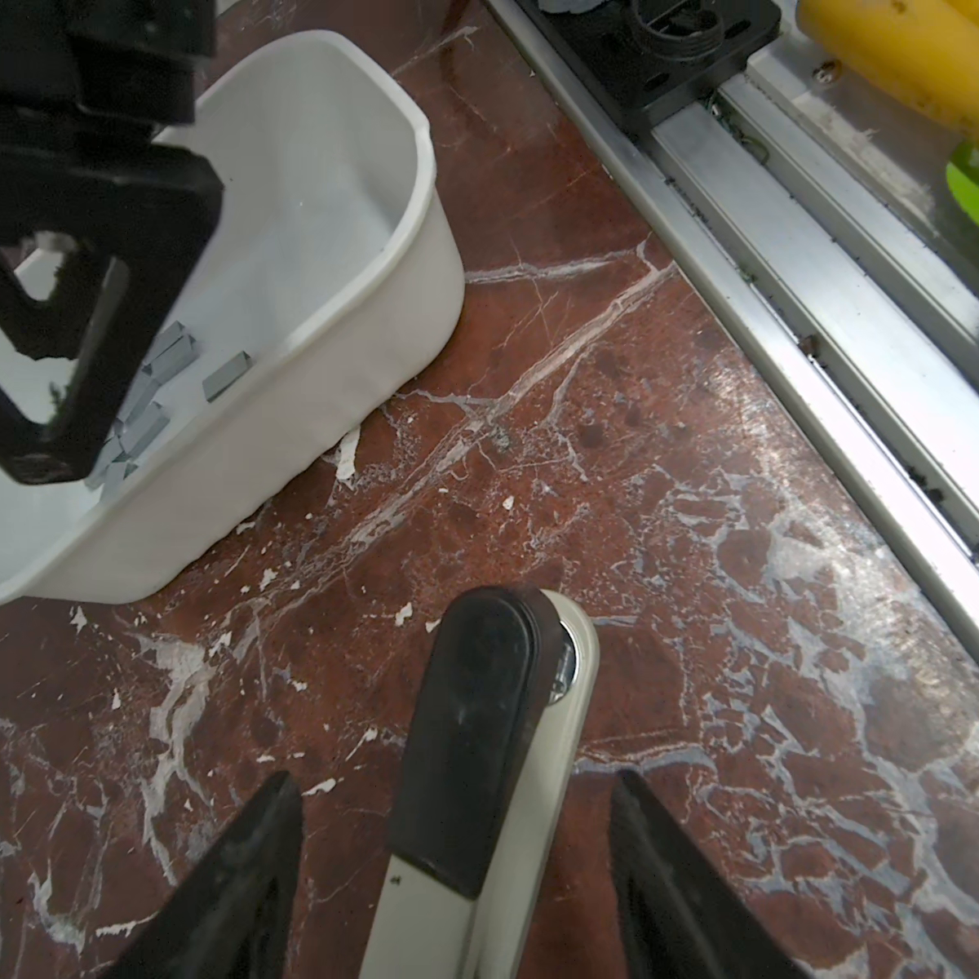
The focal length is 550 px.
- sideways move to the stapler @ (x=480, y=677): Right 0.3 inches
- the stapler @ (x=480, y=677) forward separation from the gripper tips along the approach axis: 1.4 inches
